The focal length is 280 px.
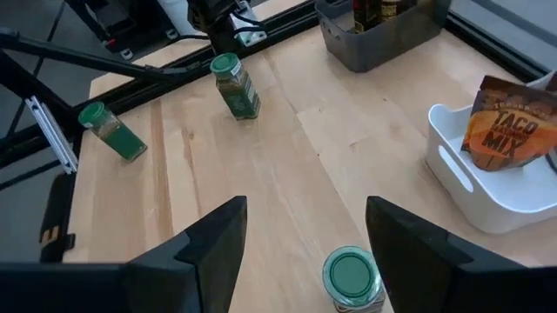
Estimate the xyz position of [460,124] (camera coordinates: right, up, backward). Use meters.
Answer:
(0.225, 0.041, -0.348)

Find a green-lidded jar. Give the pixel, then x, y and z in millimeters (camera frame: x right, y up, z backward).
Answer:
(350, 274), at (54, -90, -215)

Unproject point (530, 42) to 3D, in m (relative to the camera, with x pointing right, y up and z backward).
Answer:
(1.306, 0.601, -1.459)

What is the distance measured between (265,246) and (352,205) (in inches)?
4.82

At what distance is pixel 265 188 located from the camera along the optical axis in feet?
1.325

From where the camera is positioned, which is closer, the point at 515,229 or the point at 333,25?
the point at 515,229

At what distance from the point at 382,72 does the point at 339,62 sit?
3.21 inches

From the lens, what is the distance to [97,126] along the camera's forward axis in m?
0.438

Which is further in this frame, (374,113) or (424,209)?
(374,113)

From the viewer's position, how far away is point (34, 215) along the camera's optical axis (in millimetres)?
502

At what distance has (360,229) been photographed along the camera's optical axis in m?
0.337

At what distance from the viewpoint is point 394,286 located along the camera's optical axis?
0.085 m

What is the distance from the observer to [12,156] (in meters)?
0.594

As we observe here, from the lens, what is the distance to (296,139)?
43.7 cm

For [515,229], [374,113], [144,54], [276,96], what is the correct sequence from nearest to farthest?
1. [515,229]
2. [374,113]
3. [276,96]
4. [144,54]

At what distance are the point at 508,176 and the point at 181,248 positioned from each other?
386mm

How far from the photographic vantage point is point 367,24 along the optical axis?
476mm

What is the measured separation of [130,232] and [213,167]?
0.512 feet
